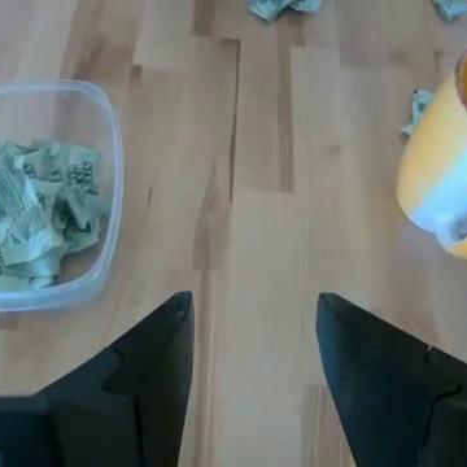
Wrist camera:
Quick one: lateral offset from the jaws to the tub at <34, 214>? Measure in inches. 4.3 inches left
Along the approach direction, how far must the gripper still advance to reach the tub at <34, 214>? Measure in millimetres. 120 millimetres
